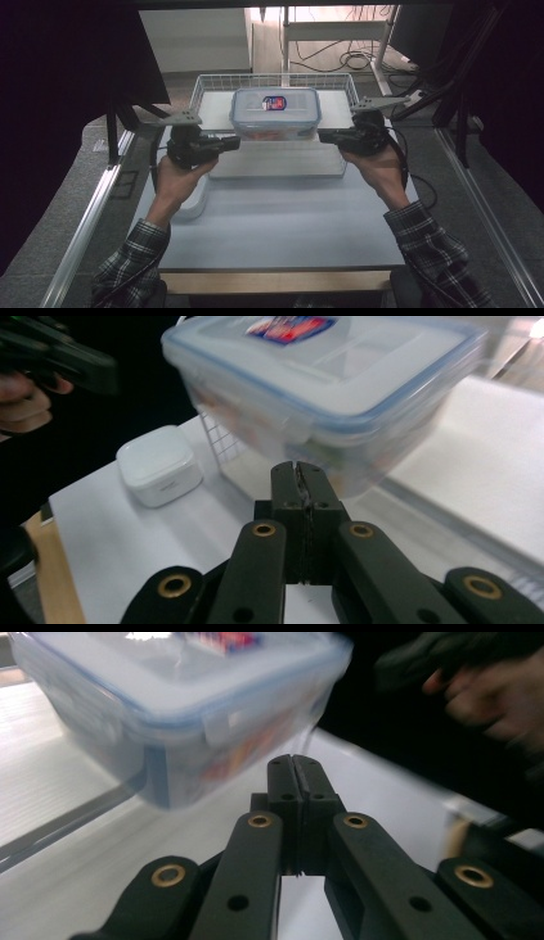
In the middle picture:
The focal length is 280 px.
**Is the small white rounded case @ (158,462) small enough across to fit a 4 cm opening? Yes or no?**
no

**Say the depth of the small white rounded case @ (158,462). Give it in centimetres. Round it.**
43 cm

